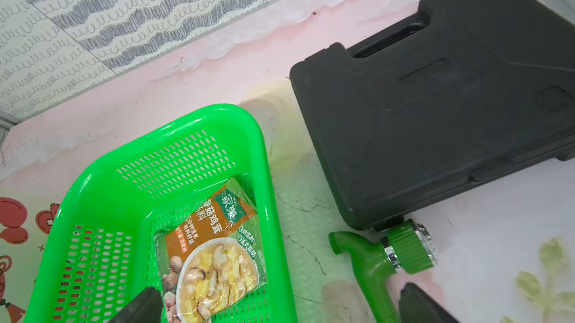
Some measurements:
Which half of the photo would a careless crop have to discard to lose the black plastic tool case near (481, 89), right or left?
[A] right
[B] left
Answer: [A] right
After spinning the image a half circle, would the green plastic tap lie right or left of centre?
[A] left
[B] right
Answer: [A] left
